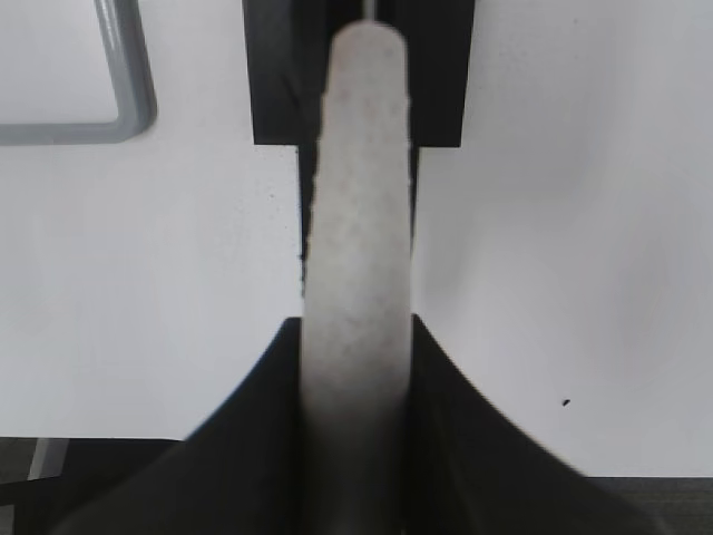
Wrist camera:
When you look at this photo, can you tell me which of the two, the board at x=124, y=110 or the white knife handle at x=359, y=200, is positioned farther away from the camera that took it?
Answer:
Comparing the white knife handle at x=359, y=200 and the board at x=124, y=110, the more distant object is the board.
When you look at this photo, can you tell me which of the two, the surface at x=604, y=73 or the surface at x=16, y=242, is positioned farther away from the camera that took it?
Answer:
Comparing the surface at x=16, y=242 and the surface at x=604, y=73, the more distant object is the surface at x=16, y=242.
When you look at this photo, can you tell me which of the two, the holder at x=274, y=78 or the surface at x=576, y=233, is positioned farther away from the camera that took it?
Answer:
Comparing the surface at x=576, y=233 and the holder at x=274, y=78, the more distant object is the surface at x=576, y=233.
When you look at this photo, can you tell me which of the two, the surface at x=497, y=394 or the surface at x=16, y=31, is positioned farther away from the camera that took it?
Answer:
Comparing the surface at x=16, y=31 and the surface at x=497, y=394, the more distant object is the surface at x=497, y=394.
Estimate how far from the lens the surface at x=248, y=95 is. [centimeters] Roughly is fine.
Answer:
In this image, the depth of the surface at x=248, y=95 is roughly 20 cm.
